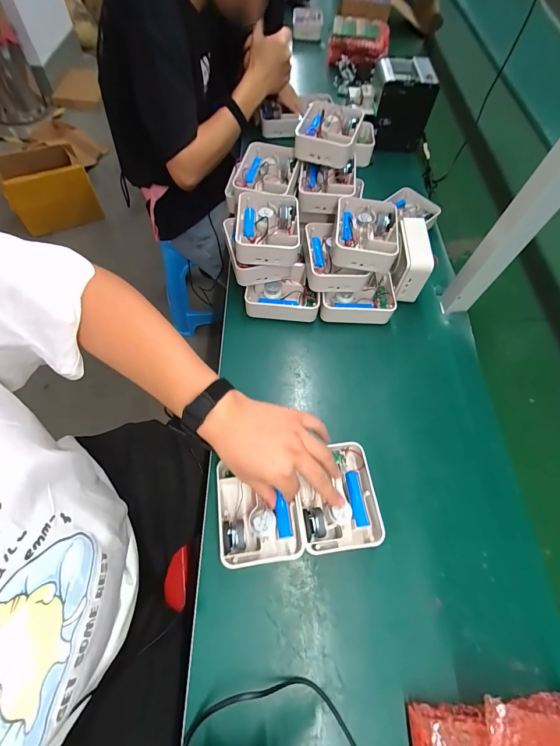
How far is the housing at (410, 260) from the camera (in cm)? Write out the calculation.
Endpoints: (422, 217), (408, 302)
Actual size ≈ 15.8 cm
Size in pixels = √((422 − 408)² + (302 − 217)²) = 86 px
Focal length ≈ 330 px
Distance = focal length × actual size ÷ size in pixels = 330 × 15.8 ÷ 86 = 60.6 cm
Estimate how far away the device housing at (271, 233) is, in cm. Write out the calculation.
Endpoints: (266, 193), (266, 264)
Actual size ≈ 11.9 cm
Size in pixels = 264 − 193 = 71 px
Distance = focal length × actual size ÷ size in pixels = 330 × 11.9 ÷ 71 = 55.3 cm
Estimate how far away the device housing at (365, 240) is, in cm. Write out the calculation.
Endpoints: (368, 199), (368, 272)
Actual size ≈ 12.3 cm
Size in pixels = 272 − 199 = 73 px
Distance = focal length × actual size ÷ size in pixels = 330 × 12.3 ÷ 73 = 55.6 cm
